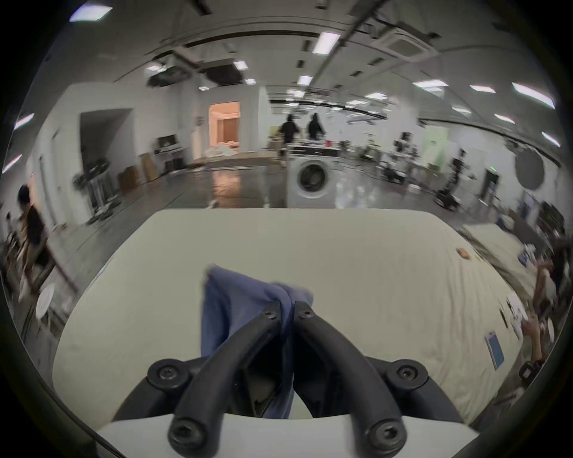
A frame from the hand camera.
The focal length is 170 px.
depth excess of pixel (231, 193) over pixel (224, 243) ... 219.4 centimetres
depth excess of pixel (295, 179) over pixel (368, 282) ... 144.4 centimetres
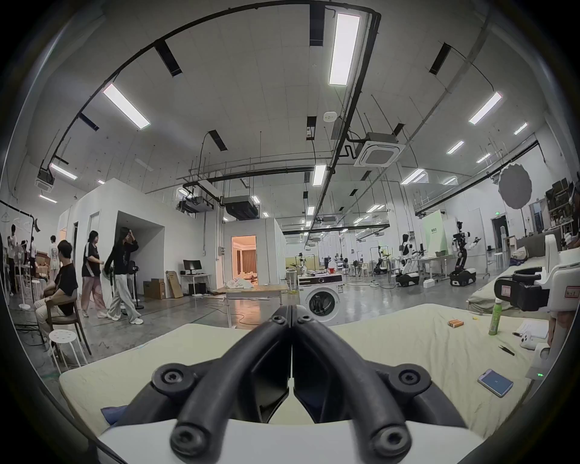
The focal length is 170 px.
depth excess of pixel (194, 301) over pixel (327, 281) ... 227.2 centimetres
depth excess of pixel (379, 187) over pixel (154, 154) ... 287.2 centimetres
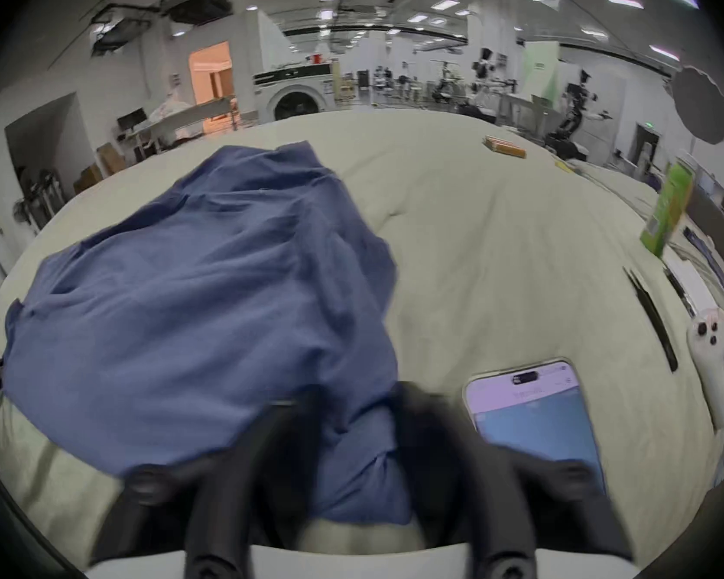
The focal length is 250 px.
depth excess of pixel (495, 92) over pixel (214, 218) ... 290.2 centimetres
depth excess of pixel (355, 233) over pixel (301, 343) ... 8.4 centimetres
